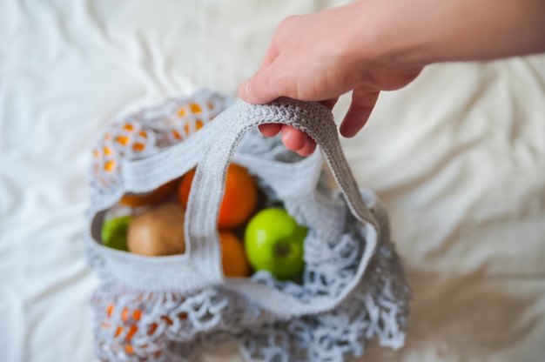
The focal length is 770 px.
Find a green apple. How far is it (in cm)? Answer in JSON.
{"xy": [275, 244], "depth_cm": 74.8}
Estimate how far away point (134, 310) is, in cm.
73.0
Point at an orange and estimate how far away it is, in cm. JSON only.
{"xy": [232, 196], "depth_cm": 75.7}
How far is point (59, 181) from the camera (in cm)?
86.5
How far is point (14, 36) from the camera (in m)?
0.941
